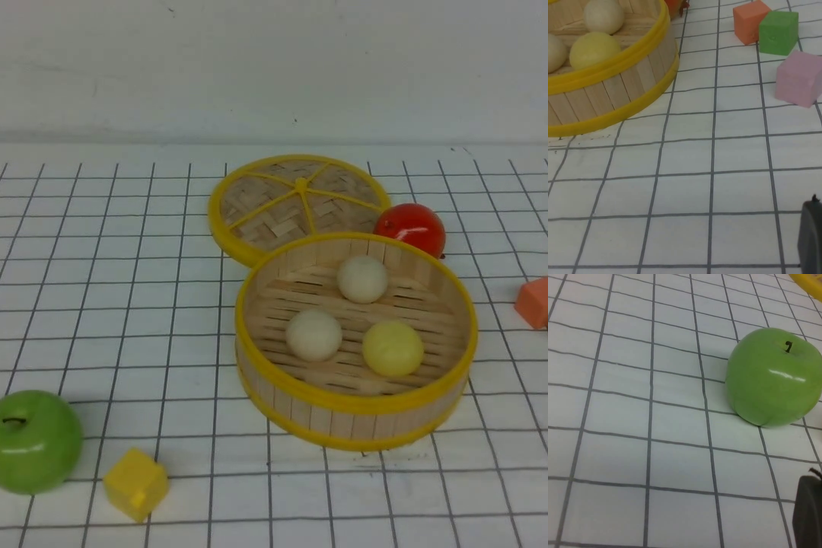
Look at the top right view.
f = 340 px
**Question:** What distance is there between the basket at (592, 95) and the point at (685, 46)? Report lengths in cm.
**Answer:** 17.2 centimeters

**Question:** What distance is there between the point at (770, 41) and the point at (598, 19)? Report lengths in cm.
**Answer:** 20.6 centimeters

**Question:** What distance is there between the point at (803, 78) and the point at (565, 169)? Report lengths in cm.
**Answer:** 23.2 centimeters

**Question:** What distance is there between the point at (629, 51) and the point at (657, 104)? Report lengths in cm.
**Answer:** 6.8 centimeters

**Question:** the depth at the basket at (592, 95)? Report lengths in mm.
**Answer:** 327 millimeters

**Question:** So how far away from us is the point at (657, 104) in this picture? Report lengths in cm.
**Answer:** 37.1 centimeters

